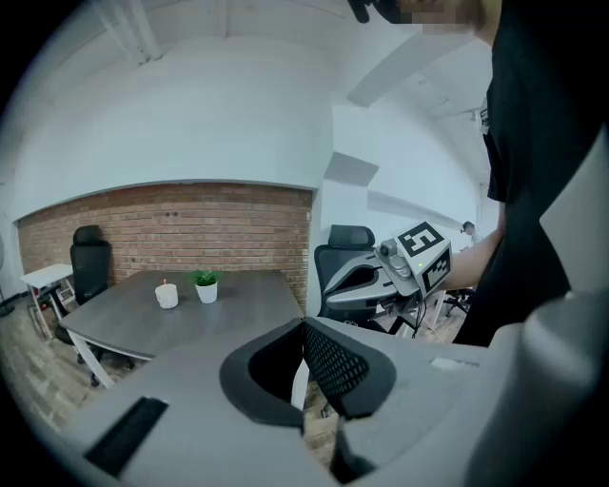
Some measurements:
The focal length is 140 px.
(1) Depth of point (383, 221) from the viewer in millimeters? Roughly is fine. Reply in plain English.
Solution: It's roughly 1301 millimetres from the lens.
(2) Depth of point (242, 301) from the viewer in millimeters? Roughly is fine. Reply in plain English.
Solution: It's roughly 647 millimetres from the lens.
(3) Depth of point (323, 118) from the viewer in millimeters? Roughly is fine. Reply in plain English.
Solution: It's roughly 874 millimetres from the lens.
(4) Depth of point (292, 224) from the viewer in millimeters? Roughly is fine. Reply in plain English.
Solution: It's roughly 1143 millimetres from the lens.
(5) Depth of point (401, 294) from the viewer in millimeters? Roughly is fine. Reply in plain English.
Solution: It's roughly 161 millimetres from the lens.
